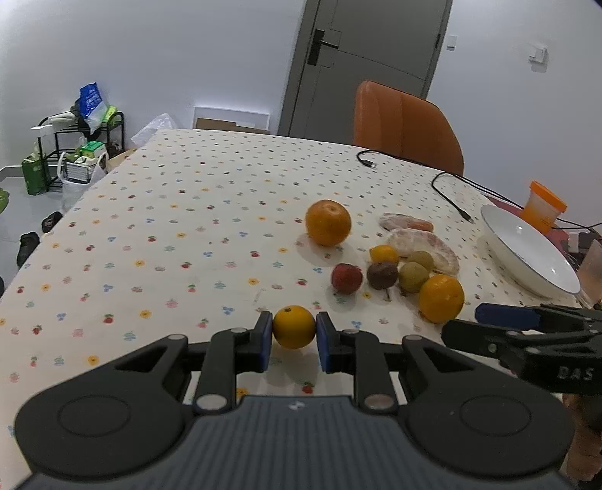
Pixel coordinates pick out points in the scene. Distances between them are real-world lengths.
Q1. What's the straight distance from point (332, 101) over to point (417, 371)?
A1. 175.5cm.

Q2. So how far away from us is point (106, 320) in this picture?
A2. 14.7cm.

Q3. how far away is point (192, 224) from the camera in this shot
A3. 24.7cm.

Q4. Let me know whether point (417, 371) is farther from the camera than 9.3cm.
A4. No.

